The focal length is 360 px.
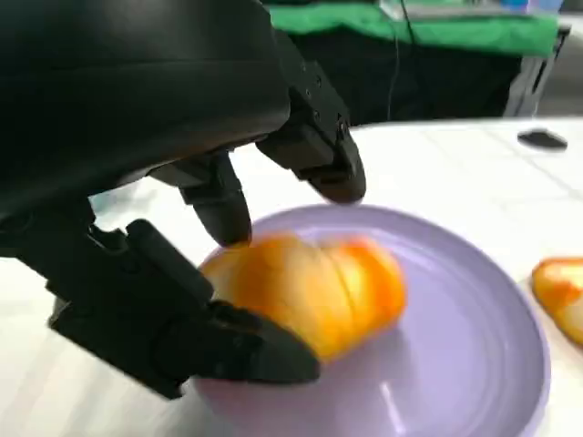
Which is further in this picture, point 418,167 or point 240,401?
point 418,167

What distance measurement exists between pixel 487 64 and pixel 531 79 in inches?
4.00

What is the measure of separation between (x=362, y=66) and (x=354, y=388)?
0.702 metres

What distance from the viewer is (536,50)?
2.266 feet

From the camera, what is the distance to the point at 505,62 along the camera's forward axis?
719mm

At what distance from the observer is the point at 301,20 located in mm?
733

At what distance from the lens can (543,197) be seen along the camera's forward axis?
0.345 meters

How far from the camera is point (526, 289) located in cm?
24.5

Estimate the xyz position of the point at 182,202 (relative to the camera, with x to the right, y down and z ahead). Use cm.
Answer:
(-10.8, -1.6, 34.1)

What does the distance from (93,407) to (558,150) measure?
522mm

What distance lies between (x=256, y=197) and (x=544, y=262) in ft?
0.778

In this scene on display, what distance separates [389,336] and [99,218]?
26.5cm

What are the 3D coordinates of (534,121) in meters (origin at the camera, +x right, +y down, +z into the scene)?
(0.343, -0.143, 0.512)

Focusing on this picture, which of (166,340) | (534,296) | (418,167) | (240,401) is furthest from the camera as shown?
(418,167)

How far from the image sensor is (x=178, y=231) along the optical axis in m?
0.302

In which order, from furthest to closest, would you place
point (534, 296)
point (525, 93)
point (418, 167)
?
point (525, 93)
point (418, 167)
point (534, 296)

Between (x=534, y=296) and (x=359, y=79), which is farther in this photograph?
(x=359, y=79)

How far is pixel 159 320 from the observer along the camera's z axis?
8.9 centimetres

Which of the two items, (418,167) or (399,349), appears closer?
(399,349)

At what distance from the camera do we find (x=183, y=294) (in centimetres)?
8.9

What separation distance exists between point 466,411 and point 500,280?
0.281ft

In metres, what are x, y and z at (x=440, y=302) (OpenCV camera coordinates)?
(0.093, 0.054, 0.231)

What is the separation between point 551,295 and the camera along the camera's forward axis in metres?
0.220
